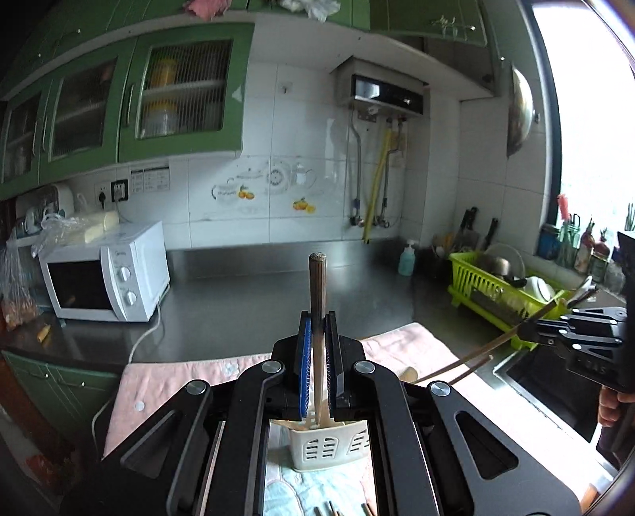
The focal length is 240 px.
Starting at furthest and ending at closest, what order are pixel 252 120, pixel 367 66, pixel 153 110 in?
pixel 252 120
pixel 367 66
pixel 153 110

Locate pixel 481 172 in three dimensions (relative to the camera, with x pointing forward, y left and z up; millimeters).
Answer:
(913, -751, 392)

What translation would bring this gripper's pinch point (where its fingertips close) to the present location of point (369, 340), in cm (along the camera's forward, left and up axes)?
(46.8, -12.7, -18.0)

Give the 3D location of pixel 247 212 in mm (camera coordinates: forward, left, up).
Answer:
(945, 292, 180)

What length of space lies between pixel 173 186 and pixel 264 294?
55.3 cm

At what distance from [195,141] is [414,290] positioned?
36.27 inches

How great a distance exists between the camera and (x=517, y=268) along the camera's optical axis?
701 mm

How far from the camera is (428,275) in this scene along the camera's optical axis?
1.058 metres

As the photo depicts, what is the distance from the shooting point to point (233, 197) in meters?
0.906

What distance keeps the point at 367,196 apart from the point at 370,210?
0.220ft

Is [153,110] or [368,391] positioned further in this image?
[153,110]

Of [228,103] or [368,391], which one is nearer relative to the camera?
[368,391]

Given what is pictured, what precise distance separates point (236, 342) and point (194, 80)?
74.2 centimetres

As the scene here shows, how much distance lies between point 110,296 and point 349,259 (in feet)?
3.228

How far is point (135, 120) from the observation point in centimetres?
43.6

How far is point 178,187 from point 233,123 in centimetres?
42.8

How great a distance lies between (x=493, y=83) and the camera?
0.685 m

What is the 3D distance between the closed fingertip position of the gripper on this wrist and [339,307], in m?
0.667

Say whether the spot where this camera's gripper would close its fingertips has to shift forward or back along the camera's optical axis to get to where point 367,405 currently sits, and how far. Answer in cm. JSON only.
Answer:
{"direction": "back", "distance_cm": 6.3}

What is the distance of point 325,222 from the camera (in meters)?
1.076

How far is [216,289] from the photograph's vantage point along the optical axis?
2.769 feet

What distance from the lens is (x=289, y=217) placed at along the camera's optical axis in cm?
101.2

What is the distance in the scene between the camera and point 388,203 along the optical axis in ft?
3.695

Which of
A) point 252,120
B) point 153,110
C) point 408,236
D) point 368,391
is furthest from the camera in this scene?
point 408,236

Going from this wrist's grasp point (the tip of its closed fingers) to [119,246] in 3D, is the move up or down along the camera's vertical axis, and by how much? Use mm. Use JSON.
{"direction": "up", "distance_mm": 63}

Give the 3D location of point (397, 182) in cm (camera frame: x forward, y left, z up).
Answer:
(110.6, -37.6, 36.1)
